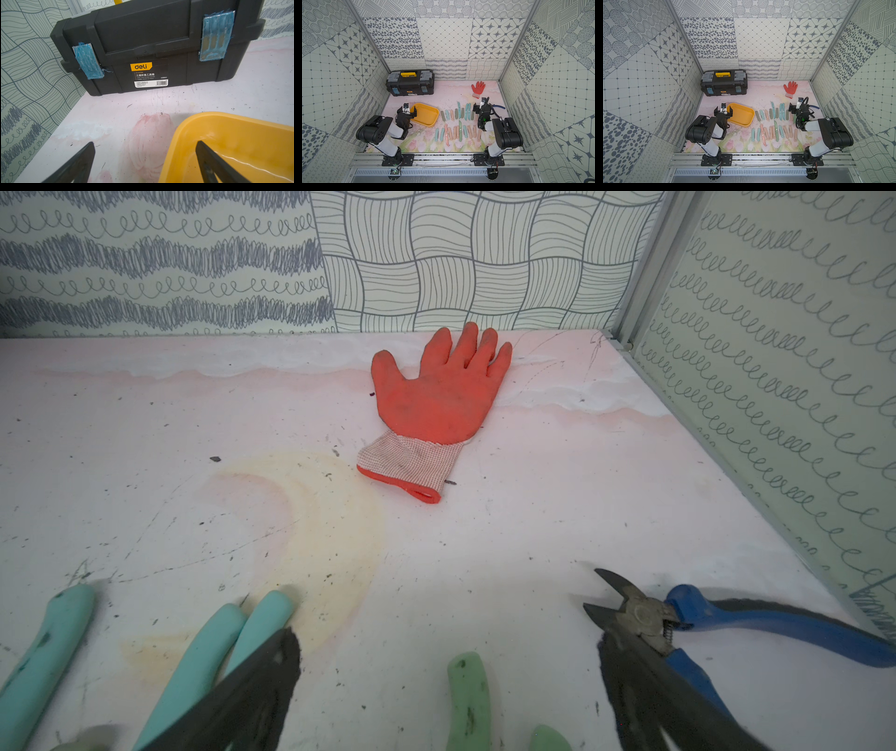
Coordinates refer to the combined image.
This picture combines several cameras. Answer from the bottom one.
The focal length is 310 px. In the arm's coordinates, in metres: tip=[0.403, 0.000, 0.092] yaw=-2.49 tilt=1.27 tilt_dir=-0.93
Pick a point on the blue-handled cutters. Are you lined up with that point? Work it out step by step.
Blue-handled cutters: at (776, 623)
Spot straight below the gripper: (437, 705)
Error right in the picture ≈ 0.175 m
Error up in the picture ≈ 0.033 m
Picture right, in the arm's axes = (cos(yaw), sin(yaw)) = (cos(-2.49), sin(-2.49)) = (-0.795, -0.606)
Picture up, in the arm's axes = (-sin(yaw), cos(yaw)) = (0.606, -0.795)
Move = error right × picture right + error up × picture up = 0.175 × (-0.795, -0.606) + 0.033 × (0.606, -0.795) = (-0.119, -0.132) m
Target = tip + move = (0.403, 0.000) + (-0.119, -0.132) = (0.284, -0.132) m
Distance to move = √((-0.119)² + (-0.132)²) = 0.178 m
Lined up (within 0.02 m)? 0.178 ≥ 0.02, so no
